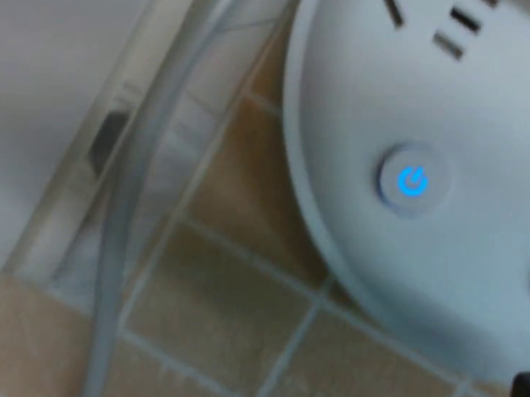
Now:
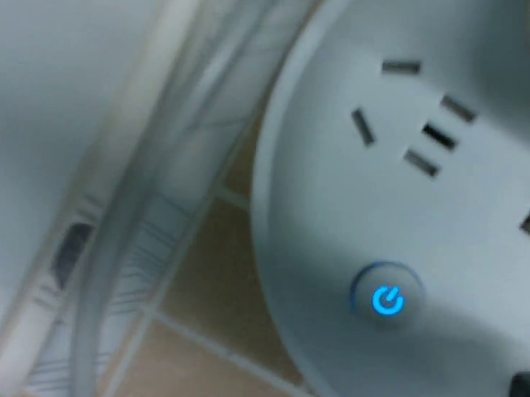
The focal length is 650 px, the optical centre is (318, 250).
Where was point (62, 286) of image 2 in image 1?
[98, 173]
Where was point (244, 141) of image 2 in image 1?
[272, 46]
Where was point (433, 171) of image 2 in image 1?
[458, 54]
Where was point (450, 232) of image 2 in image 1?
[473, 114]
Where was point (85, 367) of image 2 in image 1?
[111, 269]
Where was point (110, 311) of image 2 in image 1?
[140, 211]
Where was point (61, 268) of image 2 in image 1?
[97, 154]
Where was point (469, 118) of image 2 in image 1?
[492, 2]
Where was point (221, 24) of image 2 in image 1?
out of view
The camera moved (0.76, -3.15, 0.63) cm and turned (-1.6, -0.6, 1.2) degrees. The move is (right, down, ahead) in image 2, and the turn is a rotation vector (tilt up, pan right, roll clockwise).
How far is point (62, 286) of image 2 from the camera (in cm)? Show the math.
Same point in image 1: (98, 173)
Lens distortion: small
Corrected for the turn = (98, 173) rotated by (1.6, 0.6, -1.2) degrees = (103, 159)
Shift in y = 159 − 286 = -127 px
Pixels from centre = 159 − 250 = -91 px
Depth = (focal length × move down − pixels from centre × move ahead) / shift = (650 × (-3.15) − (-91) × 0.63) / (-127) = (-2047.5 − (-57.33)) / (-127) = -1990.17 / (-127) = 15.7 cm
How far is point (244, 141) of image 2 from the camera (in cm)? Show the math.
Same point in image 1: (272, 46)
Lens distortion: small
Corrected for the turn = (272, 46) rotated by (1.6, 0.6, -1.2) degrees = (274, 27)
Shift in y = 27 − 141 = -114 px
Pixels from centre = 27 − 250 = -223 px
Depth = (focal length × move down − pixels from centre × move ahead) / shift = (650 × (-3.15) − (-223) × 0.63) / (-114) = (-2047.5 − (-140.49)) / (-114) = -1907.01 / (-114) = 16.7 cm
